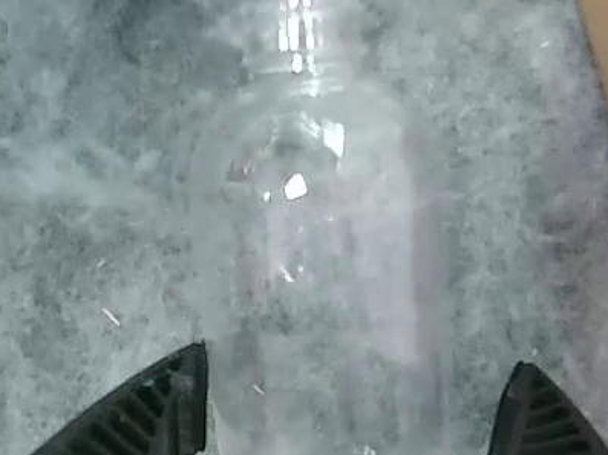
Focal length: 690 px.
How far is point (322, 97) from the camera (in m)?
0.14
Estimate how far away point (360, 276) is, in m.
0.14
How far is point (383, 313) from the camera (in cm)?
14.0
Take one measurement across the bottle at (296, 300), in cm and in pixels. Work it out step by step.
Physical size: about 5.3 cm
Opposite edges: (199, 304), (442, 296)
Size in pixels = sqrt((442 - 199)^2 + (304 - 296)^2) = 243 px
